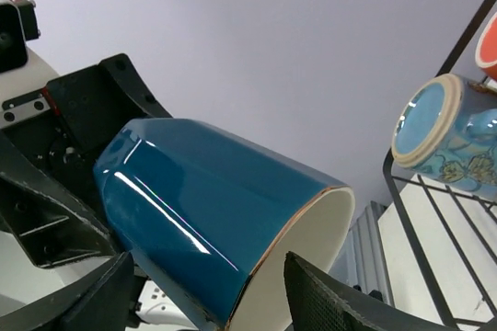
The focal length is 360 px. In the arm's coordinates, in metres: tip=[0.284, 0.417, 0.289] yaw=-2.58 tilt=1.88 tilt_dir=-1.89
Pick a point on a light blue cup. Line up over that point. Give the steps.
Light blue cup: pixel (441, 129)
Where the gripper would land: (264, 275)
Gap right in the picture ≈ 0.146 m
Gap up in the picture ≈ 0.119 m
Picture right, in the arm's axes = (cos(yaw), sin(yaw)) = (cos(-2.58), sin(-2.58)) = (-0.846, -0.533)
Picture up, in the arm's axes = (-sin(yaw), cos(yaw)) = (0.533, -0.846)
Move = gap right × picture right + gap up × picture up = 0.146 × (-0.846, -0.533) + 0.119 × (0.533, -0.846) = (-0.060, -0.178) m
Target = tip + move = (0.284, 0.417) + (-0.060, -0.178) = (0.224, 0.239) m
Distance to move = √((-0.060)² + (-0.178)²) = 0.188 m
Lined up before the move (within 0.02 m)? 0.188 ≥ 0.02, so no
